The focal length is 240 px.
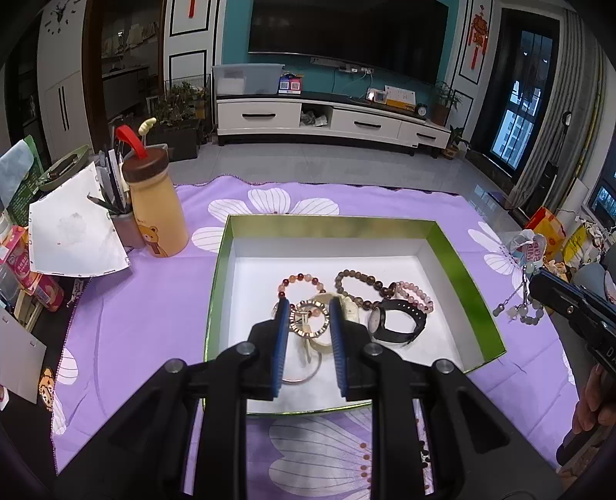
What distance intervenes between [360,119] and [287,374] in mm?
1813

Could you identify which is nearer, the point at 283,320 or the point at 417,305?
the point at 283,320

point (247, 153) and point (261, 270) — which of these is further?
point (247, 153)

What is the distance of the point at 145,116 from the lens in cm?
228.8

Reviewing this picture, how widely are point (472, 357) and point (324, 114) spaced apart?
72.87 inches

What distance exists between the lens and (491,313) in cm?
18.8

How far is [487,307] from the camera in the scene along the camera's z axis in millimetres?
195

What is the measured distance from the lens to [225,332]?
0.214m

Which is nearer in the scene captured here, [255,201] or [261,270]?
[261,270]

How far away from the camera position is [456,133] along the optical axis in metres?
1.966

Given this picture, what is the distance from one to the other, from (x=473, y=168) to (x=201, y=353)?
9.758 feet

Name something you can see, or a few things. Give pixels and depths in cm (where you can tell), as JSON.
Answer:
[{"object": "gold ring-shaped bracelet", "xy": [310, 319]}, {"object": "black watch", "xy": [397, 325]}, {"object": "white paper fan", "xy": [72, 234]}, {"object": "yellow bear bottle", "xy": [156, 207], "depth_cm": 24.2}, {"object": "green box", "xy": [458, 269], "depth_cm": 24.6}]

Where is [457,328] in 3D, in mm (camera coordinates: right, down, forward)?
(186, 105, 238)

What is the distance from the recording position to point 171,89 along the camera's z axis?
4.063ft

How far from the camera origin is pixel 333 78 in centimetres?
160.4

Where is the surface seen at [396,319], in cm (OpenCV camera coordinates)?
(10.7, 9.1, 26.2)

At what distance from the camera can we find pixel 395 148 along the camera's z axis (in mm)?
1862

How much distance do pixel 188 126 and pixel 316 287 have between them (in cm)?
157.3
